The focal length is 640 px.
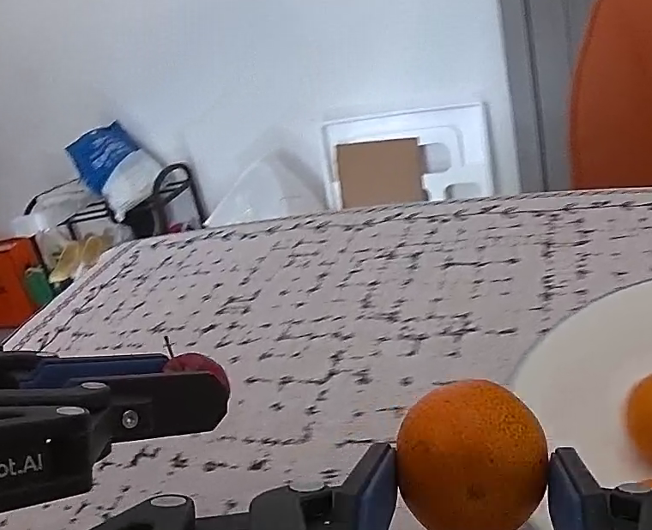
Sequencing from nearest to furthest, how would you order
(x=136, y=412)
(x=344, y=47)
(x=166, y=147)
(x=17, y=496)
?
1. (x=17, y=496)
2. (x=136, y=412)
3. (x=344, y=47)
4. (x=166, y=147)

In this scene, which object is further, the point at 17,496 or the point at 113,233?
the point at 113,233

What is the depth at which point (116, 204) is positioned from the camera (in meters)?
1.913

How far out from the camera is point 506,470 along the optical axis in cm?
12.7

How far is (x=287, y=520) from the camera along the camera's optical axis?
0.086m

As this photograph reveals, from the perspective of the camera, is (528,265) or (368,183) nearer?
(528,265)

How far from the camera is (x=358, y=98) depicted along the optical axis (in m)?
1.763

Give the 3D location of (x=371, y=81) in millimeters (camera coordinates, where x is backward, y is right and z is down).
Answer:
(-1728, 113, -506)

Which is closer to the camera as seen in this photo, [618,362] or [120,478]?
[618,362]

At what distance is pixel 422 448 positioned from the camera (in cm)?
13.5

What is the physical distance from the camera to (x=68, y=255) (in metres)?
2.148

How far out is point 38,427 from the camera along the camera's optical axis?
12.0cm

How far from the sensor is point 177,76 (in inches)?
75.52

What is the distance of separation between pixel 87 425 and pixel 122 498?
0.622 feet

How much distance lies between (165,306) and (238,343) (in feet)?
0.349

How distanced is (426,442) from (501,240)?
31.0 centimetres

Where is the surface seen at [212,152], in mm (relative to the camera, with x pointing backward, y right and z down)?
(-1996, -368, -354)

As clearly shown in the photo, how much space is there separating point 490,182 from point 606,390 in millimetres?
1522

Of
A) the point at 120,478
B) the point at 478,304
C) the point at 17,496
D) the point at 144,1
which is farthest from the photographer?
the point at 144,1

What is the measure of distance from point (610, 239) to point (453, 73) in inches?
53.57

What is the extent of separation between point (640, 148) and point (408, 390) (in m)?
0.470

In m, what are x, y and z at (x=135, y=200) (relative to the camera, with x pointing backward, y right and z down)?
(-1.929, -0.599, -0.202)

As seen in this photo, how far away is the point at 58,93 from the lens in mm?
2081
